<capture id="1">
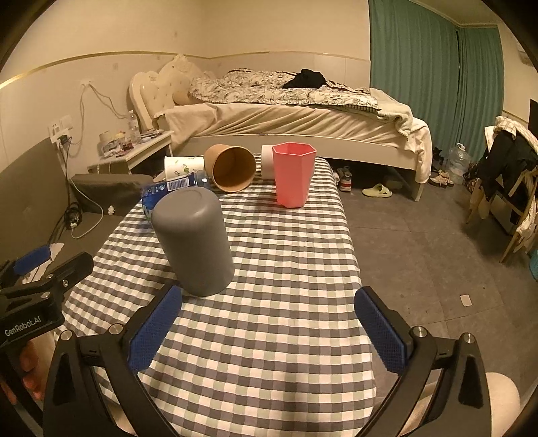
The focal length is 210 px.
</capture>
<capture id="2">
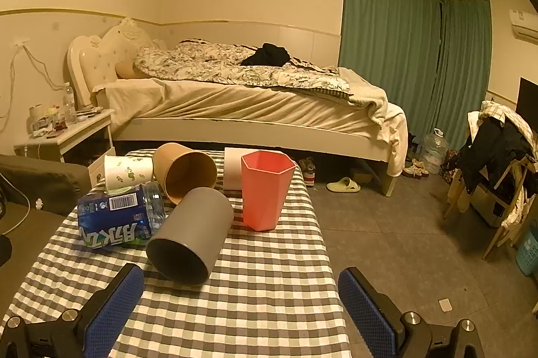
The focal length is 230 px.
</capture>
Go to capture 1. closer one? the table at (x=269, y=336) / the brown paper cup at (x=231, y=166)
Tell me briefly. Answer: the table
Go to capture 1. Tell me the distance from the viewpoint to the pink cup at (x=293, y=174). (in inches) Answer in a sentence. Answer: The depth is 11.8 inches.
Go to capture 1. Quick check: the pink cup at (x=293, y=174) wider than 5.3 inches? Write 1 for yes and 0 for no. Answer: 0
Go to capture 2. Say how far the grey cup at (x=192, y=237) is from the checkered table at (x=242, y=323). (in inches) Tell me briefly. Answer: Estimated: 3.9 inches.
